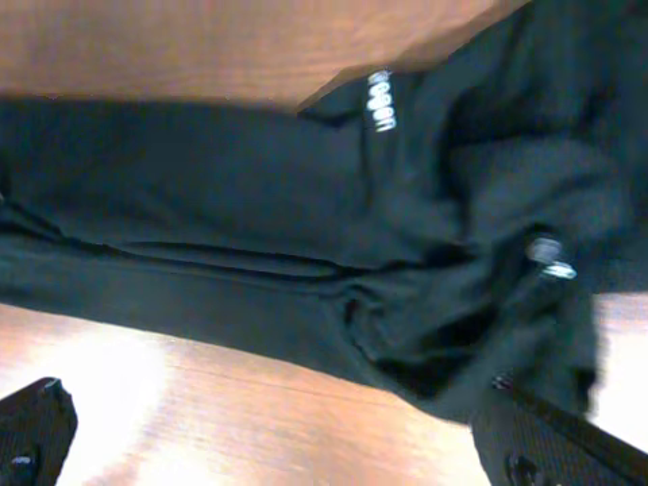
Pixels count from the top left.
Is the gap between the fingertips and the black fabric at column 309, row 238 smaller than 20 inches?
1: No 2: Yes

2

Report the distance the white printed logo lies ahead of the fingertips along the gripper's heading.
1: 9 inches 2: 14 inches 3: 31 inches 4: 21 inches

1

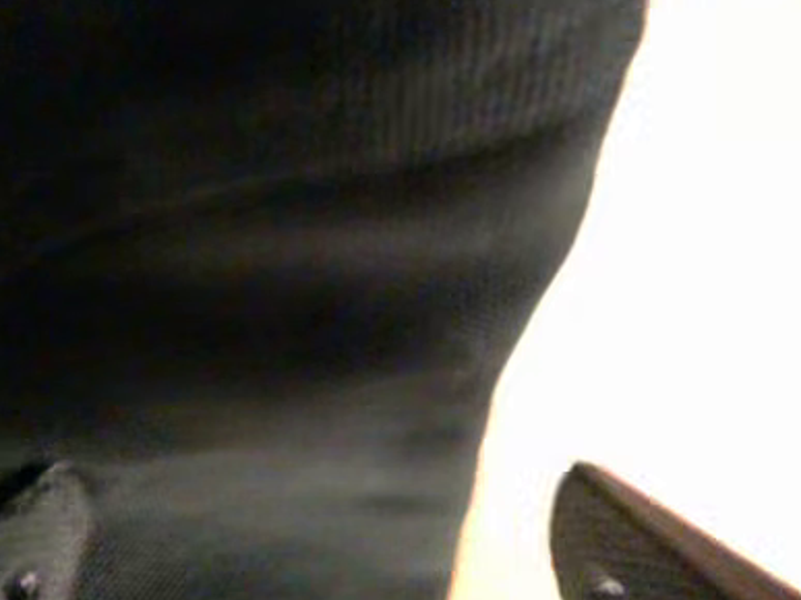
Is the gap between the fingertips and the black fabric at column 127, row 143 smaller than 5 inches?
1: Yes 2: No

1

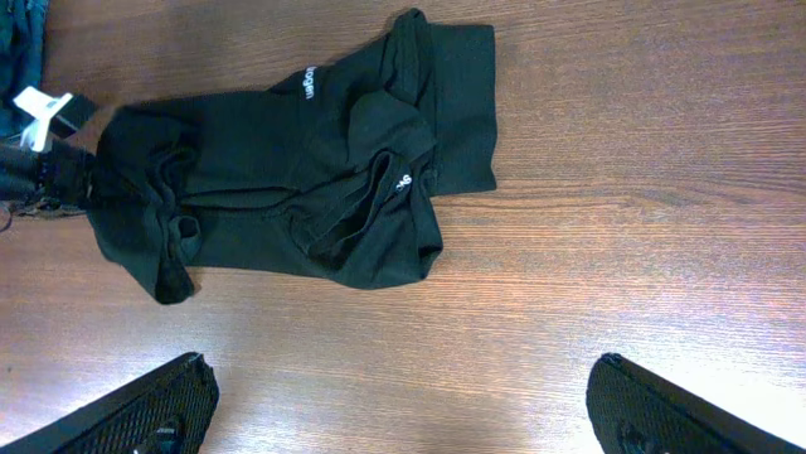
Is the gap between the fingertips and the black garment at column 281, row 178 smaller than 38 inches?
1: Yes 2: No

1

